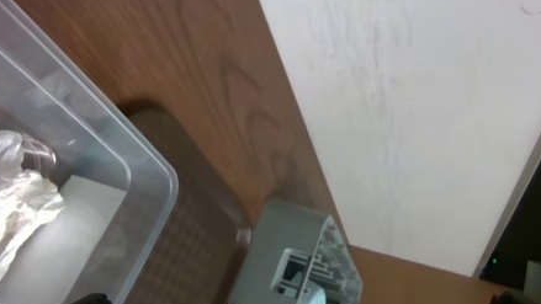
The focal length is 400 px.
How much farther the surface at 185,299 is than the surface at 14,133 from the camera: 22 centimeters.
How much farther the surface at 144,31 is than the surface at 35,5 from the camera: 8 centimeters.
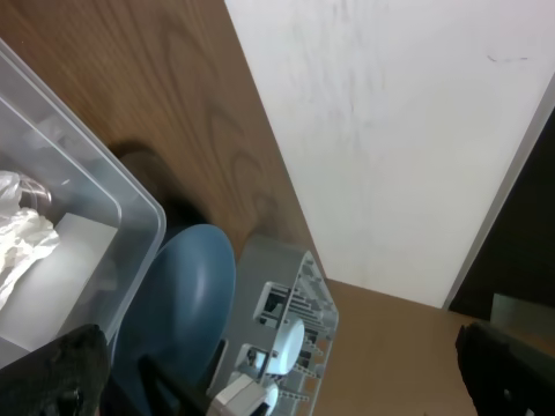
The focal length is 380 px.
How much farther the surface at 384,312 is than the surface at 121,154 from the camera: 80 centimeters.
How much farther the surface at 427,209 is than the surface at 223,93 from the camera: 21 centimeters.
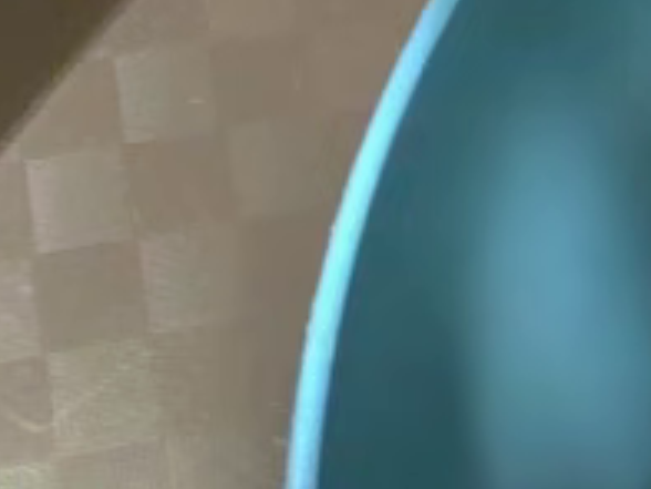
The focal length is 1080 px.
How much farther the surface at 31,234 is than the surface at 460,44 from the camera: 5 centimeters.
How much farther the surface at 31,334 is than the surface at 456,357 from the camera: 4 centimeters.
